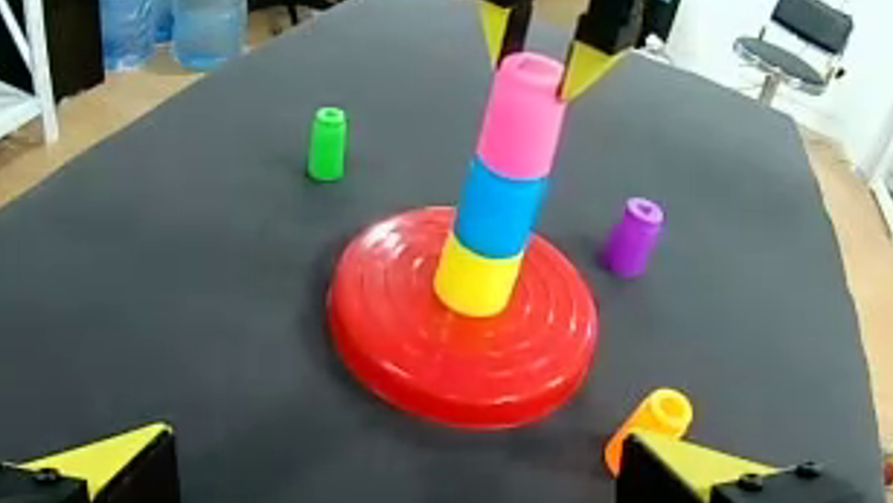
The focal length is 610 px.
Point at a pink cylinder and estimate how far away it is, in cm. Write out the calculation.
Location: (519, 141)
Edge pixels: (509, 178), (537, 56)
Apparent size = √((537 - 509)² + (178 - 56)²) = 125 px
Physical size ≈ 6.3 cm
Depth = focal length × physical size / apparent size = 610 × 6.3 / 125 = 30.7 cm
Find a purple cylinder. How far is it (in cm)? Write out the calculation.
Location: (635, 236)
Edge pixels: (616, 274), (653, 201)
Apparent size = √((653 - 616)² + (274 - 201)²) = 82 px
Physical size ≈ 6.2 cm
Depth = focal length × physical size / apparent size = 610 × 6.2 / 82 = 46.1 cm
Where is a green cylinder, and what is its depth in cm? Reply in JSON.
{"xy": [330, 120], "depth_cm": 46.5}
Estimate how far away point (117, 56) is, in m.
2.018
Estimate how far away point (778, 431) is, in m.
0.338
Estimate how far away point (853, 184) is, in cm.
224.7
